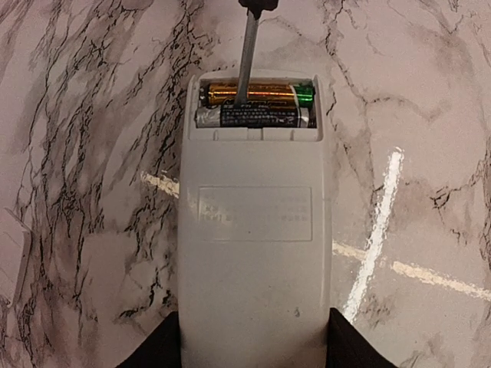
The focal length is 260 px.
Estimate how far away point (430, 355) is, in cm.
9.0
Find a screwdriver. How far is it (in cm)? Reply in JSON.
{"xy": [251, 27], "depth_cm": 7.5}
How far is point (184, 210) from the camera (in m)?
0.09
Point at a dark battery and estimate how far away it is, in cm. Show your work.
Position in the image: (255, 116)
Opposite edges: (196, 116), (308, 116)
Apparent span = 308 − 196 = 112 px
Physical span ≈ 4.2 cm
Distance = focal length × physical span / apparent span = 260 × 4.2 / 112 = 9.8 cm
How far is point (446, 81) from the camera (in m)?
0.11
